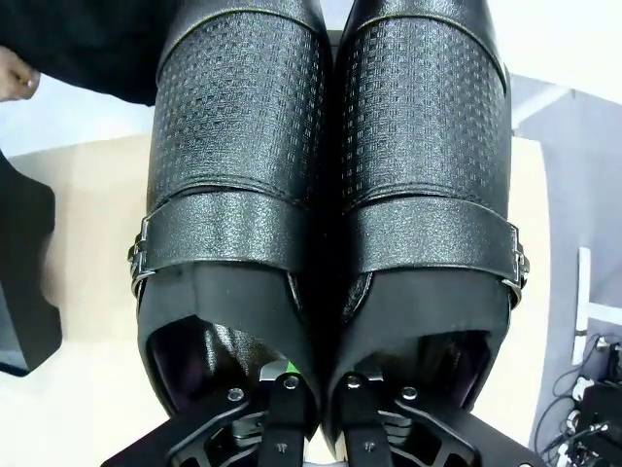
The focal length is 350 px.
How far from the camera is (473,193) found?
0.10 m

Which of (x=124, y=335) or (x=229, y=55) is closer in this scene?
(x=229, y=55)

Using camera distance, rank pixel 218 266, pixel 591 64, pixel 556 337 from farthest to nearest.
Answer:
pixel 556 337 > pixel 591 64 > pixel 218 266

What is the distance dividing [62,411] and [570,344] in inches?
60.20

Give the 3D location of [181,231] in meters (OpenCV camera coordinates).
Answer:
(-0.041, -0.003, 0.105)

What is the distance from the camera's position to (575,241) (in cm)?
108.7

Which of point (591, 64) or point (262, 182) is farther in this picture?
point (591, 64)

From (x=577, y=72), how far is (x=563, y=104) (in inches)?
45.96

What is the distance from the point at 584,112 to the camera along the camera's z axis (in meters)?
1.09

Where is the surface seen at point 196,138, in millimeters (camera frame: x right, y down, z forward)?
(-39, -34, 112)

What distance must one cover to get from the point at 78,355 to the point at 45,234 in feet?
0.41

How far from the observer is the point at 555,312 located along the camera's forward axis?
1087mm

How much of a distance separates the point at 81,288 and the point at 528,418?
460 millimetres

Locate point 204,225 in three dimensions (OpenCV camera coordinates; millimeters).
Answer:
(-33, -5, 104)

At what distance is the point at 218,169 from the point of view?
0.11m

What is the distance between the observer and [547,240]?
28.4 cm

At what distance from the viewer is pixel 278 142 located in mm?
113

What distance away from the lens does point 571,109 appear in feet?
3.58

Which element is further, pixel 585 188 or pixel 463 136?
pixel 585 188

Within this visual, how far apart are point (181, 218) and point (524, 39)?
35.3 centimetres

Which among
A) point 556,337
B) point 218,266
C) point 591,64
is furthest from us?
point 556,337

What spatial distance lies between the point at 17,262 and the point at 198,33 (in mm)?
272

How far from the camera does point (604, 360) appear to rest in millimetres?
1070
